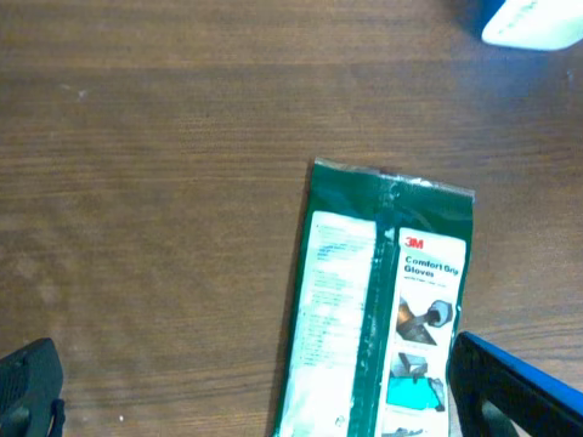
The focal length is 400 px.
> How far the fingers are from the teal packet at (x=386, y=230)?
9.7 inches
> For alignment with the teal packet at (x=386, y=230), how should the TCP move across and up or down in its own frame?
right: 4.1 inches and down: 2.9 inches
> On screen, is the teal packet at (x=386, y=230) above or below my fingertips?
above
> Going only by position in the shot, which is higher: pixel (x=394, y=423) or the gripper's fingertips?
the gripper's fingertips
